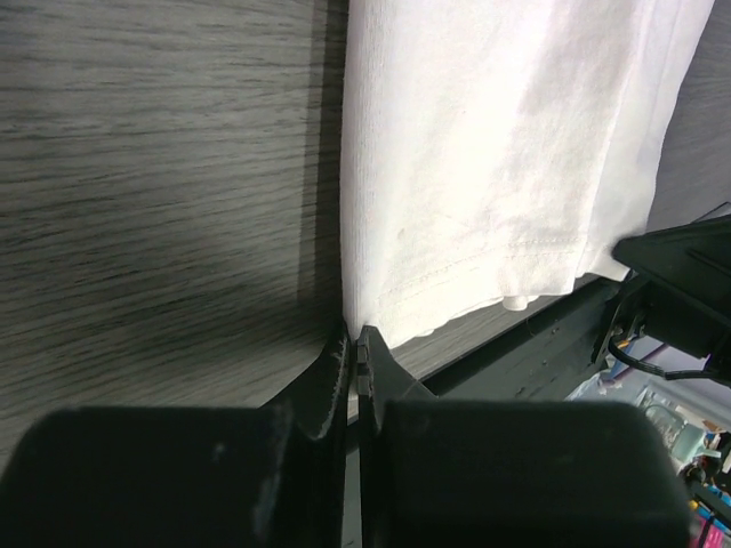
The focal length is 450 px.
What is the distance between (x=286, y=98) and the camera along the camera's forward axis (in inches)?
4.06

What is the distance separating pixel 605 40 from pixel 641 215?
12.7cm

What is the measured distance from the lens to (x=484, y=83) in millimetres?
145

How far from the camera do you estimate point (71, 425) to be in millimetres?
33

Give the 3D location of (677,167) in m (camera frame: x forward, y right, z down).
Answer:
(0.346, 0.243, -0.085)

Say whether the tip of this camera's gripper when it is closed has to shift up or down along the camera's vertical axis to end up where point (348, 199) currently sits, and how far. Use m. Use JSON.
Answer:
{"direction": "up", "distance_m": 0.040}

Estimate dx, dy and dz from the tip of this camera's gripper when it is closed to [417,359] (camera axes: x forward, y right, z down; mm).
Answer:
(50, 26, 18)

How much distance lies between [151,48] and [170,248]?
0.040 m

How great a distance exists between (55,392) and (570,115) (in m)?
0.196

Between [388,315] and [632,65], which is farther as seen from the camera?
[632,65]

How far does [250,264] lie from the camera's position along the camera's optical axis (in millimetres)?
116

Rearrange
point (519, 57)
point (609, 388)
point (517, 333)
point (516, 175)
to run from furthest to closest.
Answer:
point (609, 388), point (517, 333), point (516, 175), point (519, 57)

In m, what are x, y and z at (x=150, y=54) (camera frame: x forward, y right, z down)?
(0.081, -0.040, -0.041)

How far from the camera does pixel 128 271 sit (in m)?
0.095

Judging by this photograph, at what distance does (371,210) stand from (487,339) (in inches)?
5.46

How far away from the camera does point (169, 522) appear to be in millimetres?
29

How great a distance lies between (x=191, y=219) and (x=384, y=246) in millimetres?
61

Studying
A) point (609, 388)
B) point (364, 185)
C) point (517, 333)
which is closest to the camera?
point (364, 185)

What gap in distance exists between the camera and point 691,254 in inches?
9.84

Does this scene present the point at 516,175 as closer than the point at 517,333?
Yes

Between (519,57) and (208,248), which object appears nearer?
(208,248)

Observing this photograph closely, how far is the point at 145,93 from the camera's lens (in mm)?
84

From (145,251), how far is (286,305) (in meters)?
0.044

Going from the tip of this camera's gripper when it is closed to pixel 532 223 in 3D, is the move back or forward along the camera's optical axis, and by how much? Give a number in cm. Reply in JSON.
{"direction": "forward", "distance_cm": 4.5}

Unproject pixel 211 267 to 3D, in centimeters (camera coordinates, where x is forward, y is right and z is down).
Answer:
(10.8, -3.7, -0.2)

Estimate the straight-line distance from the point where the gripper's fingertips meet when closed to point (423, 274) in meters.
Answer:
0.033

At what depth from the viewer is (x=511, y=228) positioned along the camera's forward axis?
0.187 metres
